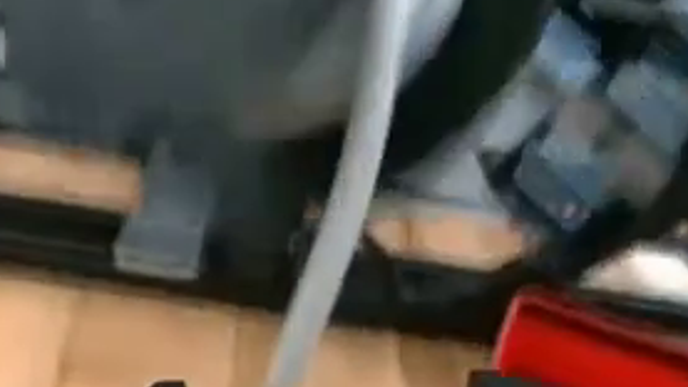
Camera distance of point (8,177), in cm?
~57.2 cm
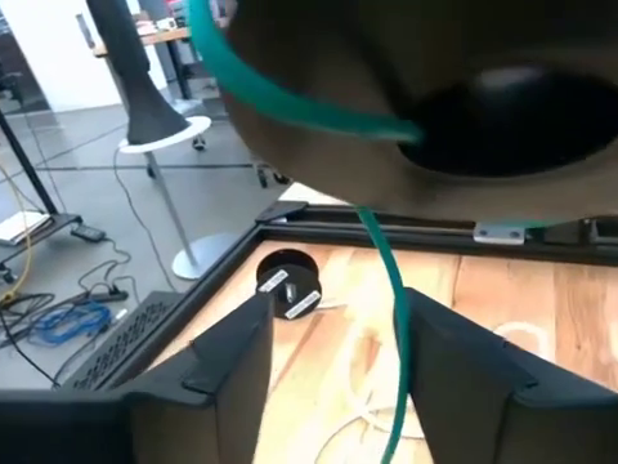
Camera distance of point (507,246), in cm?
~45.0 cm
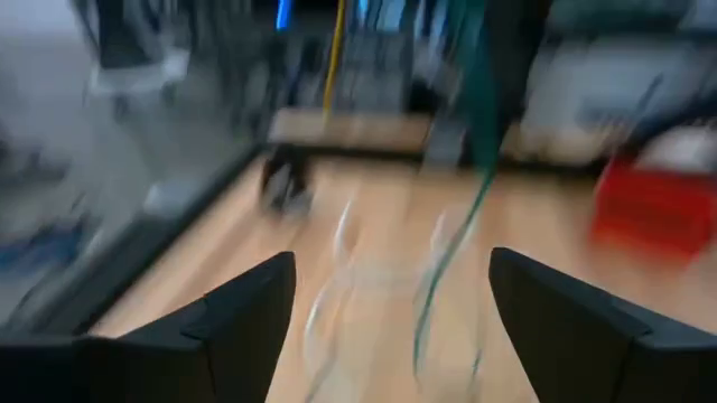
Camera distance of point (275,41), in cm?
~216.9 cm
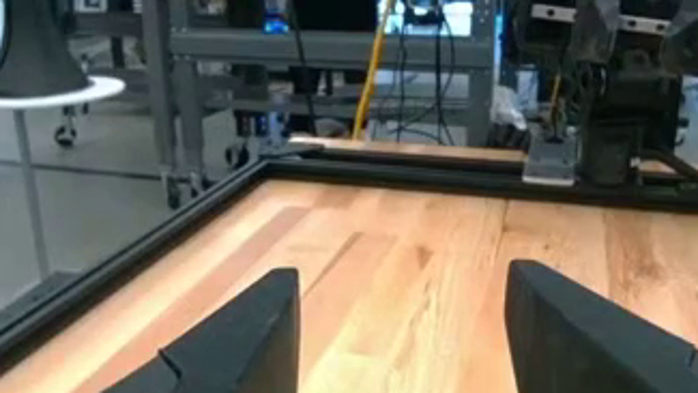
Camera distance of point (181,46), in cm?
~262.8 cm
